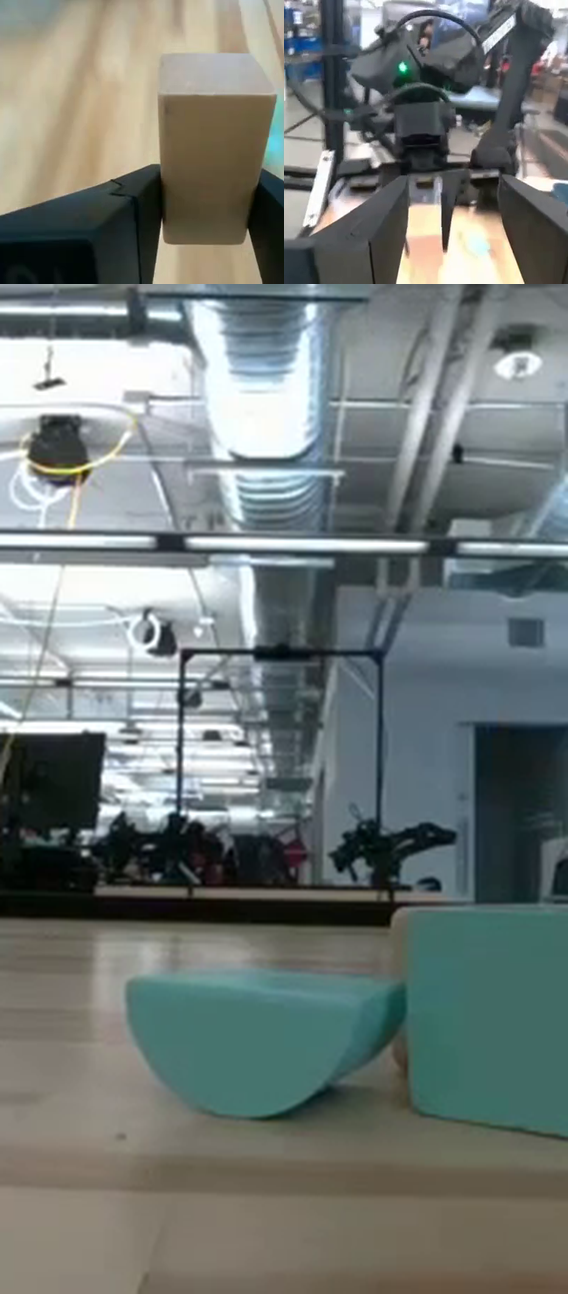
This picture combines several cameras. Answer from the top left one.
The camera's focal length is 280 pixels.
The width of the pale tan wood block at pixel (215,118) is 0.030 m.
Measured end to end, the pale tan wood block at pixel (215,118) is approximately 0.065 m.
